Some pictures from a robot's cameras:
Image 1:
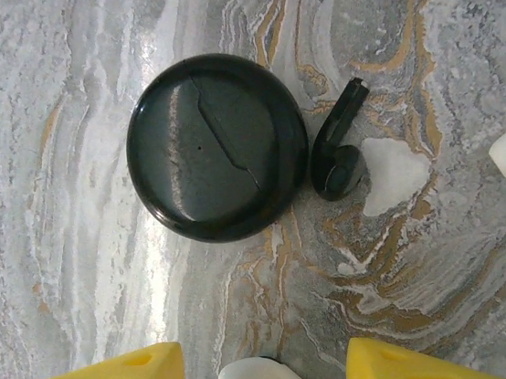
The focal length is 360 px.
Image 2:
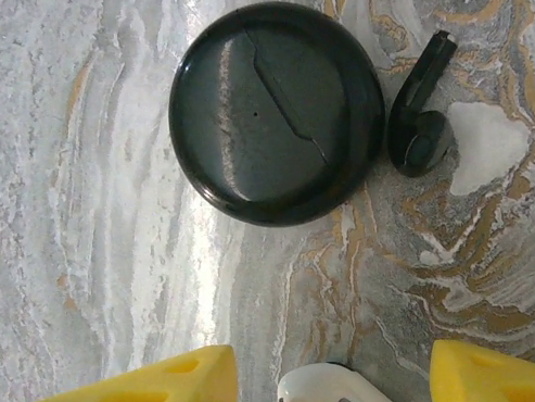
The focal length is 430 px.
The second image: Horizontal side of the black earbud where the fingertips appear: left
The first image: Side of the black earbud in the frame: right.
